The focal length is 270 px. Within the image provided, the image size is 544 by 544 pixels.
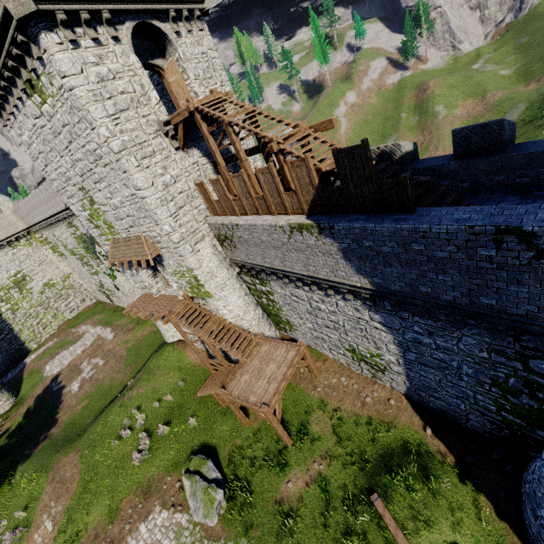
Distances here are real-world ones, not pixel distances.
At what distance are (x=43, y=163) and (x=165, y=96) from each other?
29.3 feet

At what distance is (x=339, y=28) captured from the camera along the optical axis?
74.2 m

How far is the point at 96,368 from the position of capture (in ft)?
90.2

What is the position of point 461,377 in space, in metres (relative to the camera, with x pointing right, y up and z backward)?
(6.95, -3.89, -9.99)

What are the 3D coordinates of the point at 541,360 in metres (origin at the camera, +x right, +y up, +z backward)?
(7.35, -2.43, -7.43)

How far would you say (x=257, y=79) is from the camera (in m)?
74.8

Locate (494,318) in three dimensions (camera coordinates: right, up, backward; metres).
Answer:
(5.87, -1.22, -7.19)

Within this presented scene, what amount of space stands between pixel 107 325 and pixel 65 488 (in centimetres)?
1980

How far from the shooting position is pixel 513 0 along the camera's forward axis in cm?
5806

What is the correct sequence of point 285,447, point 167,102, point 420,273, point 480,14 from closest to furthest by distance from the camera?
1. point 420,273
2. point 285,447
3. point 167,102
4. point 480,14

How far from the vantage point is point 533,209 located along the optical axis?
5723mm

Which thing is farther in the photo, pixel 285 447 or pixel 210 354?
pixel 210 354

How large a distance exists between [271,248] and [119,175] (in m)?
8.48

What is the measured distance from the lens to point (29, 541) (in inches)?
591

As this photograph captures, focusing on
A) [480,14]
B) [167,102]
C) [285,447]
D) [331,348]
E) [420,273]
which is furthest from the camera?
[480,14]

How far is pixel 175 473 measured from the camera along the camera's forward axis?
1543 centimetres

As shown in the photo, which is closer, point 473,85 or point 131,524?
point 131,524

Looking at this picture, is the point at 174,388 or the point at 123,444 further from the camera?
the point at 174,388

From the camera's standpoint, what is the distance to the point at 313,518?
11422mm

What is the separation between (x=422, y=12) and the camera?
5794cm

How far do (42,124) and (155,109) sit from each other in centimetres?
615

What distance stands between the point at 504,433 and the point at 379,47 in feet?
288

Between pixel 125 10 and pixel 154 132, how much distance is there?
507 cm
